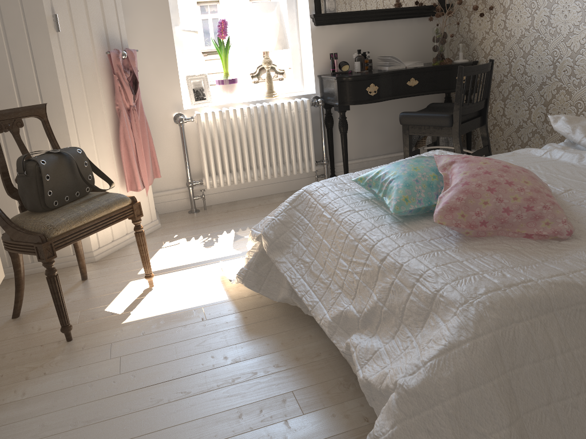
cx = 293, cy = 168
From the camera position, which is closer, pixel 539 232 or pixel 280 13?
pixel 539 232

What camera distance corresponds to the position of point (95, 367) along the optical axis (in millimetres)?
1811

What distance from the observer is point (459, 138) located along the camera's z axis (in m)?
2.91

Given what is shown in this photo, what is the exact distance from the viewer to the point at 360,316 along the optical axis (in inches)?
55.4

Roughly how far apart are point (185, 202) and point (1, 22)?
1.58 metres

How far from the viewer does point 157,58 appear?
3281mm

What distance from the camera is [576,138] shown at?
222 centimetres

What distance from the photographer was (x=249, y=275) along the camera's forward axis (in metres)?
2.04

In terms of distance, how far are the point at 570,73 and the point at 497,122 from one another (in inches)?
27.6

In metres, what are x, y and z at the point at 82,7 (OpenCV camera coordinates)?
(-1.11, -0.85, 2.66)

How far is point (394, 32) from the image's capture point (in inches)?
148

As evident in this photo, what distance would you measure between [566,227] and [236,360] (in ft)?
3.77

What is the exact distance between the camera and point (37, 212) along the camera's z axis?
6.82 ft

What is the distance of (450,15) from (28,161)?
279 centimetres

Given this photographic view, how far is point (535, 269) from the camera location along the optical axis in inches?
45.8

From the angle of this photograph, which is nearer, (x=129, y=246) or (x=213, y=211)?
(x=129, y=246)

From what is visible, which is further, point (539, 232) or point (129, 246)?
point (129, 246)

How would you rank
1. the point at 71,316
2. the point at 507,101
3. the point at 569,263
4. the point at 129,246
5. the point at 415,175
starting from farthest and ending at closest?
1. the point at 507,101
2. the point at 129,246
3. the point at 71,316
4. the point at 415,175
5. the point at 569,263

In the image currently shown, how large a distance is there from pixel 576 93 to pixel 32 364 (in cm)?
299

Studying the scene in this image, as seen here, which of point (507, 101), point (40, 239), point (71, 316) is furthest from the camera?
point (507, 101)

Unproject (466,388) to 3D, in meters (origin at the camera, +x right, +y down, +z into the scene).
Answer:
(0.33, 0.42, 0.96)

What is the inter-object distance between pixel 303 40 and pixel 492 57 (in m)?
1.34

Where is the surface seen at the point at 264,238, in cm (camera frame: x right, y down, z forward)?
(-11, 28, 199)
